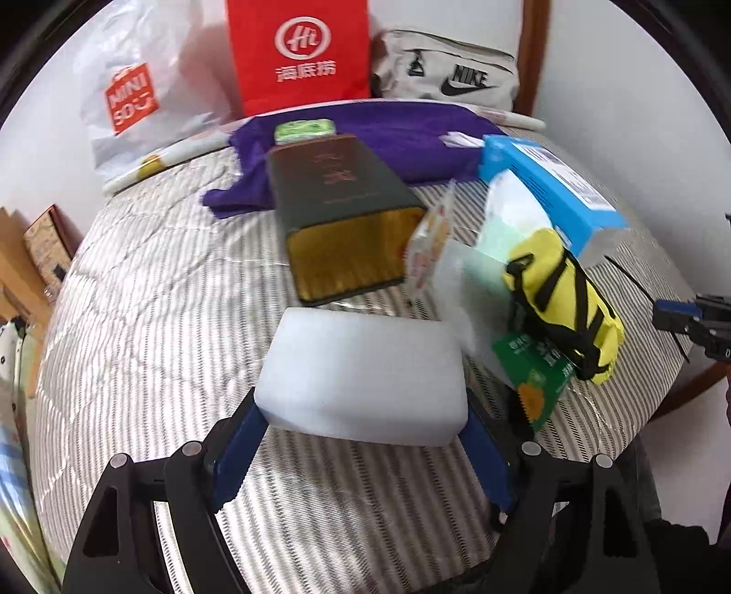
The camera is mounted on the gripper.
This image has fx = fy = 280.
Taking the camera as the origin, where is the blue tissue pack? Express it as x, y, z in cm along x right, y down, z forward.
(17.5, -6.8, 15.3)

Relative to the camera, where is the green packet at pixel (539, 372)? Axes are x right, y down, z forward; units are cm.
(9.4, 2.9, 12.4)

